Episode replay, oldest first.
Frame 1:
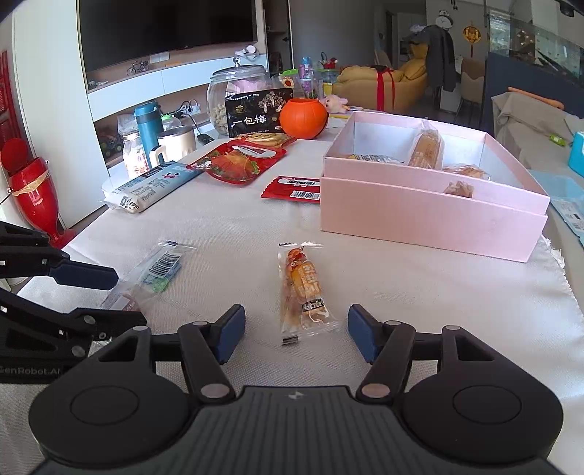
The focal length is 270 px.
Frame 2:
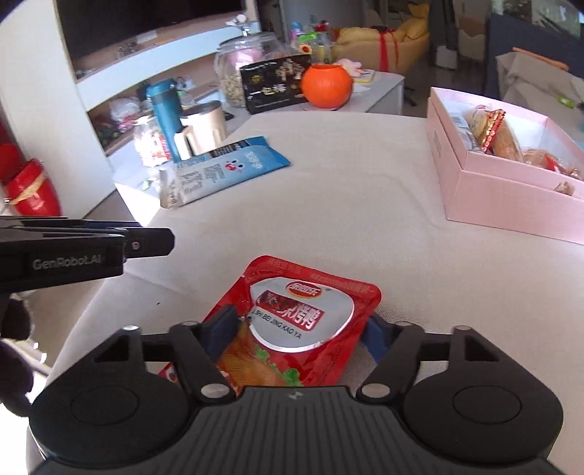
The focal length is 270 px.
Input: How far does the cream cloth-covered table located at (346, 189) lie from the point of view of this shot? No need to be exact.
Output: approx. 0.25 m
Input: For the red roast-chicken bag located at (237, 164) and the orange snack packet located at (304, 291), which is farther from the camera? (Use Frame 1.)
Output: the red roast-chicken bag
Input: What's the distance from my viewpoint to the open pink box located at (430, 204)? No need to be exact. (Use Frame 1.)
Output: approx. 0.19 m
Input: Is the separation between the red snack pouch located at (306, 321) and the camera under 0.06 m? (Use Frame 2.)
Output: no
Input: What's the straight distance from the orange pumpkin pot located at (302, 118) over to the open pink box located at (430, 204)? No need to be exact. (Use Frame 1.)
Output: approx. 0.66 m
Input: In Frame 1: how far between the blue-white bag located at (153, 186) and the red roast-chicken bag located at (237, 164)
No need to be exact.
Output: approx. 0.11 m
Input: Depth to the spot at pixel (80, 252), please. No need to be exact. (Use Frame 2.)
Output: approx. 0.08 m
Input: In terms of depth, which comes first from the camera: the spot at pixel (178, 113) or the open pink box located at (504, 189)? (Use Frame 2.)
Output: the open pink box located at (504, 189)
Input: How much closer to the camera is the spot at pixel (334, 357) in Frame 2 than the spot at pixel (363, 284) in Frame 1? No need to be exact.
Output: 0.07 m
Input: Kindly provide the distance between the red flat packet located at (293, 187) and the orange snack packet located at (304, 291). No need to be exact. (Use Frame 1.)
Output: approx. 0.16 m
